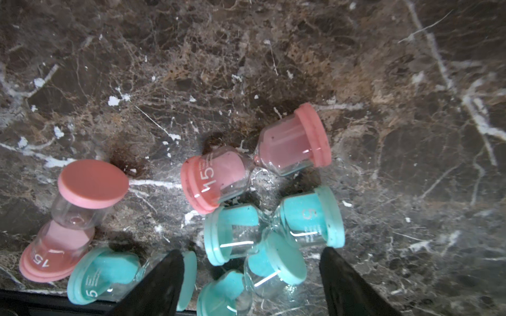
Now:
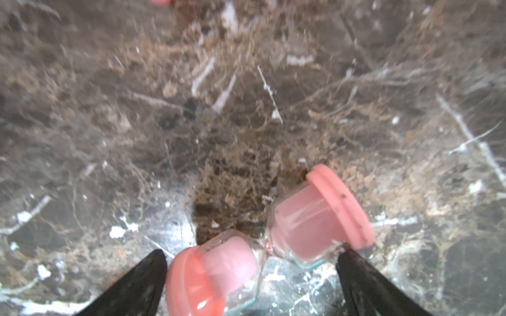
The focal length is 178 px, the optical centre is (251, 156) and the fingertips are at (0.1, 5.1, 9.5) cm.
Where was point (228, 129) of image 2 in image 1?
[204, 8]
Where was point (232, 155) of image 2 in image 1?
[206, 33]
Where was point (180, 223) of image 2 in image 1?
[164, 96]
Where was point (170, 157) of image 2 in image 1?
[155, 33]
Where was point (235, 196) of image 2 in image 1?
[209, 73]
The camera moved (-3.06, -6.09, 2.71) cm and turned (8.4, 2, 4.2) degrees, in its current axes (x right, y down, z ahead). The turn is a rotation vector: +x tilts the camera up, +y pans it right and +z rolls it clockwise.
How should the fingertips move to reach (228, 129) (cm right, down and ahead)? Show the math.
Match in image 1: (204, 8)
Lens distortion: small, but non-square pixels can throw off triangulation
Estimated depth ≈ 11.1 cm
Right of the camera = (x - centre x) · depth / focal length = (228 - 251) · 11.1 / 178 = -1.4 cm
Down from the camera = (y - centre y) · depth / focal length = (129 - 156) · 11.1 / 178 = -1.7 cm
Offset = (right, down, depth) - fingertips = (-1.4, -1.7, 11.1) - (0.1, 5.1, 9.5) = (-1.5, -6.8, 1.6) cm
Is that point where the fingertips would close? no
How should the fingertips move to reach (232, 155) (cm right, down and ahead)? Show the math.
Match in image 1: (206, 33)
Lens distortion: small, but non-square pixels can throw off triangulation
Estimated depth ≈ 11.3 cm
Right of the camera = (x - centre x) · depth / focal length = (232 - 251) · 11.3 / 178 = -1.2 cm
Down from the camera = (y - centre y) · depth / focal length = (155 - 156) · 11.3 / 178 = -0.1 cm
Offset = (right, down, depth) - fingertips = (-1.2, -0.1, 11.3) - (0.1, 5.1, 9.5) = (-1.3, -5.2, 1.8) cm
Is that point where the fingertips would close? no
